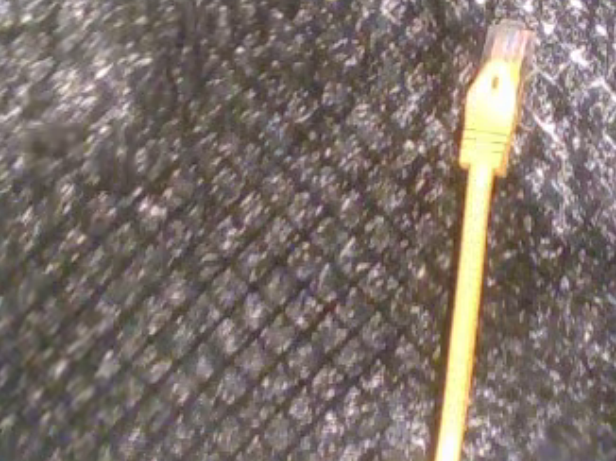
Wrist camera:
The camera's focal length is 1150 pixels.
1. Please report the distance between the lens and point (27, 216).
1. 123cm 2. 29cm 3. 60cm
2. 29cm
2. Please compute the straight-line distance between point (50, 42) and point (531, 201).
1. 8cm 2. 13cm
2. 13cm
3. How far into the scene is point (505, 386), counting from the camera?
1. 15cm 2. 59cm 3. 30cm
3. 30cm
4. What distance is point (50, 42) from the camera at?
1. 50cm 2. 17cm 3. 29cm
3. 29cm
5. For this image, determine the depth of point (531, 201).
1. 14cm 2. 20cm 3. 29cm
3. 29cm
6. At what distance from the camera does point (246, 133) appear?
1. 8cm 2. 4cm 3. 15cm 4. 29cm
4. 29cm
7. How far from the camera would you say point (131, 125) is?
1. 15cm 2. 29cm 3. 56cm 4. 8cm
2. 29cm
